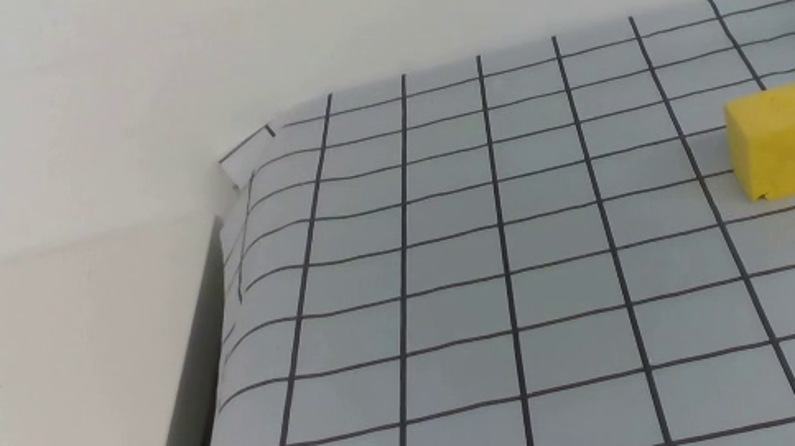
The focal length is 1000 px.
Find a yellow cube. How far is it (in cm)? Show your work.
Location: (776, 127)
Opposite edges: (769, 89), (790, 192)
Apparent size = √((790 − 769)² + (192 − 89)²) = 105 px
Actual size ≈ 4.9 cm
Distance from the camera = focal length × actual size ÷ apparent size = 1000 × 4.9 ÷ 105 = 46.7 cm
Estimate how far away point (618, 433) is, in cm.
37.3
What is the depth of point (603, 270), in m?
0.46
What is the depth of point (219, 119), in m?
0.67
